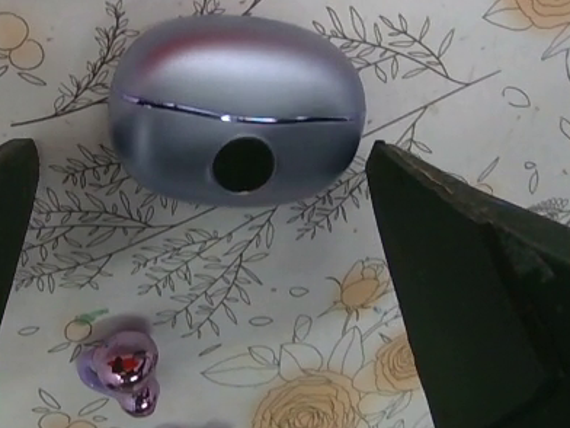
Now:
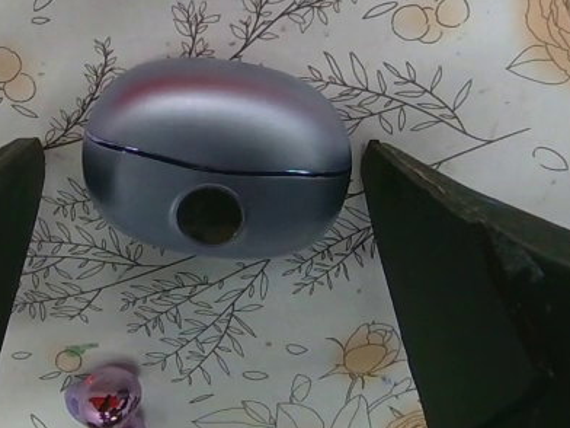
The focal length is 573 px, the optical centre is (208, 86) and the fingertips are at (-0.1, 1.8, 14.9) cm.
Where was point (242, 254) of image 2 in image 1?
[263, 201]
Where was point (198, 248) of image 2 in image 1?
[228, 197]
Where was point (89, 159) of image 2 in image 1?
[120, 118]
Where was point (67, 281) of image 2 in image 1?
[77, 250]
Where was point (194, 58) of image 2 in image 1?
[208, 17]
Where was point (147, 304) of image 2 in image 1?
[158, 265]
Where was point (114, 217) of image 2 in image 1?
[145, 175]
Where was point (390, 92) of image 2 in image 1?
[385, 43]
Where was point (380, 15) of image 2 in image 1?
out of view
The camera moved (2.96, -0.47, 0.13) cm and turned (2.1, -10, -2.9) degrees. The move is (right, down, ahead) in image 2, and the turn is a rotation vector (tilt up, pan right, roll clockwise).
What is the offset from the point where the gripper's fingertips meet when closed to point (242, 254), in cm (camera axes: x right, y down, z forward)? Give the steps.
Same point in image 1: (263, 201)
Lens distortion: small
Without the rotation = (263, 201) rotated by (-2.1, 10, 2.9) degrees = (361, 232)
Disparity in x = 361 - 242 = 119 px
Pixels from centre = 361 - 208 = 153 px
Depth = (focal length * move right - pixels from centre * move ahead) / disparity = (573 * 2.96 - 153 * 0.13) / 119 = (1696.08 - 19.89) / 119 = 1676.19 / 119 = 14.1 cm
Right of the camera = (x - centre x) * depth / focal length = (242 - 208) * 14.1 / 573 = 0.8 cm
Down from the camera = (y - centre y) * depth / focal length = (254 - 86) * 14.1 / 573 = 4.1 cm
Offset = (right, down, depth) - fingertips = (0.8, 4.1, 14.1) - (-0.1, 1.8, 14.9) = (0.9, 2.3, -0.8) cm
Is that point where the fingertips would close? yes
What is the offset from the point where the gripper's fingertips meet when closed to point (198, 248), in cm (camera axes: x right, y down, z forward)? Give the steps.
Same point in image 1: (228, 197)
Lens distortion: small
Without the rotation = (228, 197) rotated by (-2.1, 10, 2.9) degrees = (324, 225)
Disparity in x = 324 - 198 = 126 px
Pixels from centre = 324 - 208 = 116 px
Depth = (focal length * move right - pixels from centre * move ahead) / disparity = (573 * 2.96 - 116 * 0.13) / 126 = (1696.08 - 15.08) / 126 = 1681 / 126 = 13.3 cm
Right of the camera = (x - centre x) * depth / focal length = (198 - 208) * 13.3 / 573 = -0.2 cm
Down from the camera = (y - centre y) * depth / focal length = (248 - 86) * 13.3 / 573 = 3.8 cm
Offset = (right, down, depth) - fingertips = (-0.2, 3.8, 13.3) - (-0.1, 1.8, 14.9) = (-0.1, 2.0, -1.6) cm
Is that point where the fingertips would close? maybe
